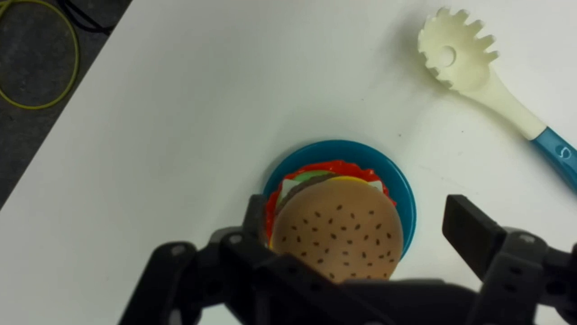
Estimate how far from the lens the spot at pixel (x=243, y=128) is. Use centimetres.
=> ~22.2 cm
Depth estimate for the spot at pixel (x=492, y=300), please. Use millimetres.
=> ~78 mm
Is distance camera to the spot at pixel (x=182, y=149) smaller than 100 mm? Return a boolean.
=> False
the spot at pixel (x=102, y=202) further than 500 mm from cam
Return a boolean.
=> False
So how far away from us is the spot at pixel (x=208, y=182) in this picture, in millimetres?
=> ~229 mm
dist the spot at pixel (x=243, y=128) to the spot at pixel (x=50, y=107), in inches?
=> ~45.2 in
